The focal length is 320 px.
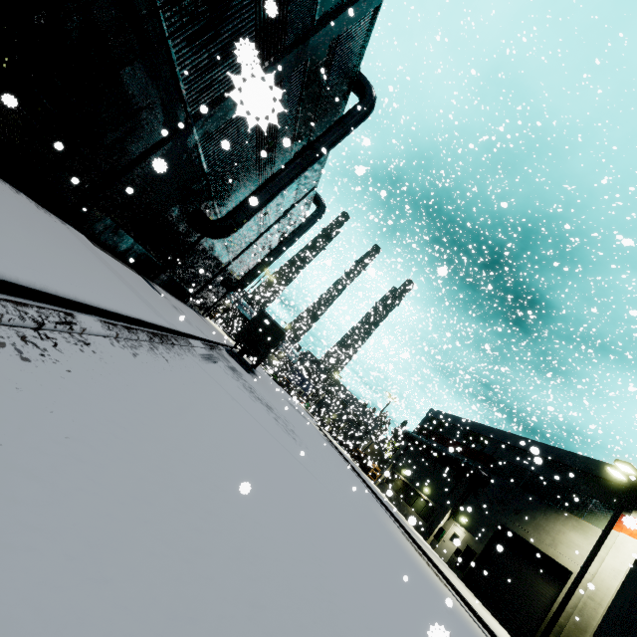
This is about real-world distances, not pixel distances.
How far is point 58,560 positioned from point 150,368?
13.6ft

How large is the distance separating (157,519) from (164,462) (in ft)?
2.82

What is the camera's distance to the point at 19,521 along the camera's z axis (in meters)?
1.62

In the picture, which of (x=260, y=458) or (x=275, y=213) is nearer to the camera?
(x=260, y=458)

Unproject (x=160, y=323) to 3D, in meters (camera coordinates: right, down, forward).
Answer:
(-3.95, 0.14, 7.98)

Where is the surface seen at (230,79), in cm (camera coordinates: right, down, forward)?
(-286, -776, 1033)

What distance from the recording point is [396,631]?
4605 mm

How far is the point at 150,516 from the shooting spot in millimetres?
2430

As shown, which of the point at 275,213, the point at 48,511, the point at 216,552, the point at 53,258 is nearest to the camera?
the point at 48,511

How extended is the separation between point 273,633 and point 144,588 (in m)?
1.20

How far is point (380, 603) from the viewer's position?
505 centimetres

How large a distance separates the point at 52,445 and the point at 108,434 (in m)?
0.64

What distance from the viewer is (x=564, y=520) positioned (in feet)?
61.1

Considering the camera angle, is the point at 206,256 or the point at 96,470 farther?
the point at 206,256

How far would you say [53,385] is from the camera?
2.78 metres

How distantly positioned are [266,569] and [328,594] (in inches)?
50.1

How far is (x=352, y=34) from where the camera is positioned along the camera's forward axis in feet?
45.5

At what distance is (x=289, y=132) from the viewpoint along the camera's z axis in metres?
16.4

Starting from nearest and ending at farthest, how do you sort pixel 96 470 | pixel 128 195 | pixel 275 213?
1. pixel 96 470
2. pixel 128 195
3. pixel 275 213

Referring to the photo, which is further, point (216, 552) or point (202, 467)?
point (202, 467)

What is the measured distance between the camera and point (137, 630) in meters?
1.64

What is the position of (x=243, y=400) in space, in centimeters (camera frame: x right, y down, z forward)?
(-255, 279, 1080)

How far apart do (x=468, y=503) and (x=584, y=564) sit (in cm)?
1014
